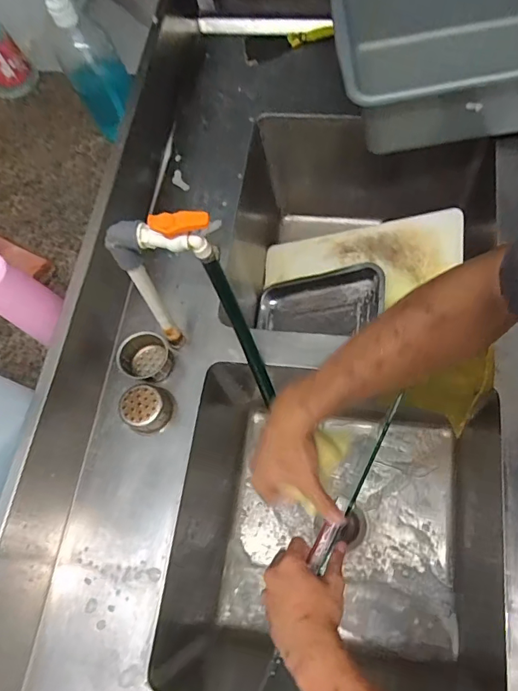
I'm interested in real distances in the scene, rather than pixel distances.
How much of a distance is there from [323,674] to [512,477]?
0.377m

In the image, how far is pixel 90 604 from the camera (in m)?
0.602

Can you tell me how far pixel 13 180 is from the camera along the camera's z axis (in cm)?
91.0

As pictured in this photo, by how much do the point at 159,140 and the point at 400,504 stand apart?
0.859m

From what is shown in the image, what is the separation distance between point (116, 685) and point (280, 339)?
1.689ft

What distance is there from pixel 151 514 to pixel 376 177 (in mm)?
816

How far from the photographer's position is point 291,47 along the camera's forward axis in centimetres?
98.0

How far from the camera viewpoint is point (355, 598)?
0.772m

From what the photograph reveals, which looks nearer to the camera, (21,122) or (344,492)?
(344,492)

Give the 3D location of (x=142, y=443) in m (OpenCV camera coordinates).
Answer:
(-0.166, 0.153, 0.673)

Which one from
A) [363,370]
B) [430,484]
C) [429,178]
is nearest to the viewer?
[363,370]

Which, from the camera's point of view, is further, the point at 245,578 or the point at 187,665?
the point at 245,578

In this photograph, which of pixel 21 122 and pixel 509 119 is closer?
pixel 509 119

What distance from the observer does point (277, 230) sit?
116.3 cm

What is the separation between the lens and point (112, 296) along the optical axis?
30.09 inches

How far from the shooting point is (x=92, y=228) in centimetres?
75.2

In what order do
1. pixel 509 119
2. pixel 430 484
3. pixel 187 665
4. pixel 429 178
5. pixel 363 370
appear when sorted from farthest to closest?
1. pixel 429 178
2. pixel 430 484
3. pixel 509 119
4. pixel 187 665
5. pixel 363 370

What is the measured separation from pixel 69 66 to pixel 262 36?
1.377ft

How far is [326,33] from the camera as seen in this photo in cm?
93.5

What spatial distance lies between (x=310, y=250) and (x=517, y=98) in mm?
453

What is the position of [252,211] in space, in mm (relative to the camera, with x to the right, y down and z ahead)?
(1, -322, 1120)

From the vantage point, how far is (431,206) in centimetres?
100.3

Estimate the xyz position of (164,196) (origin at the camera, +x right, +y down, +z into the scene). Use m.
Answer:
(-0.165, -0.274, 0.890)
